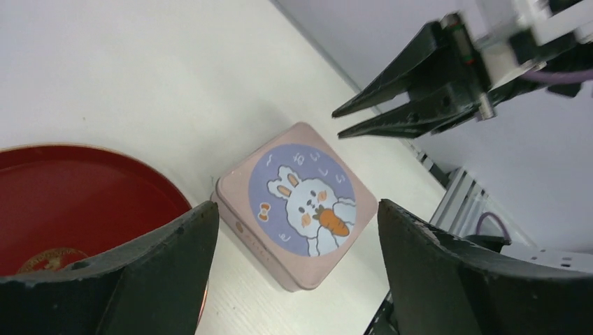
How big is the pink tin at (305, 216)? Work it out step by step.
Physical span ~ 18.1 cm
Edge pixels: (251, 154), (342, 257)
Span in the image = sqrt((342 - 251)**2 + (257 - 154)**2) = 137 px
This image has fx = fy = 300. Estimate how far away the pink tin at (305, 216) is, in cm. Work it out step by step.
Distance = focal length * physical span / span in the image = 300 * 18.1 / 137 = 39.6 cm
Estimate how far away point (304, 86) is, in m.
0.582
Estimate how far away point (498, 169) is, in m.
0.641
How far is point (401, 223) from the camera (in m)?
0.115
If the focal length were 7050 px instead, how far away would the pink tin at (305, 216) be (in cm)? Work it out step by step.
Distance = focal length * physical span / span in the image = 7050 * 18.1 / 137 = 931.4 cm
